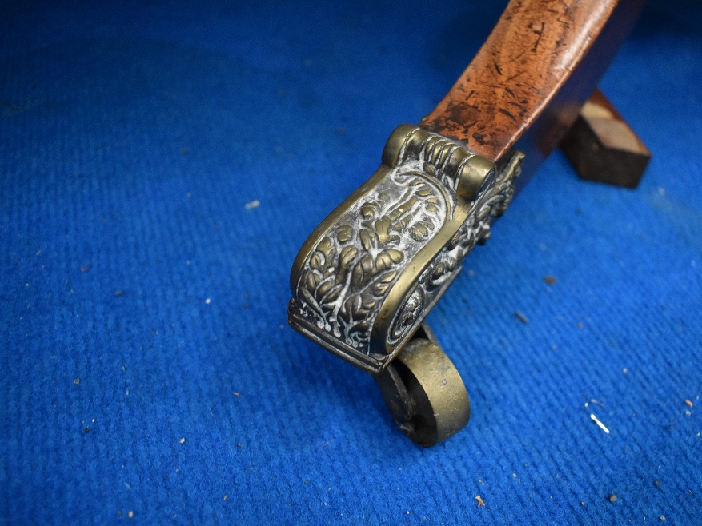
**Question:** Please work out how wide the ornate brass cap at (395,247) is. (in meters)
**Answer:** Around 0.044 m, I'd say.

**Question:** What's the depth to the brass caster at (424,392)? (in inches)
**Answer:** It's about 10.4 in away.

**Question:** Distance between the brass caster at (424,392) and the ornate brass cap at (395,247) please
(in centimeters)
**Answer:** Looks like 5.9 cm.

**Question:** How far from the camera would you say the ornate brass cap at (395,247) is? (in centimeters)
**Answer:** The camera is 23.9 cm from the ornate brass cap at (395,247).

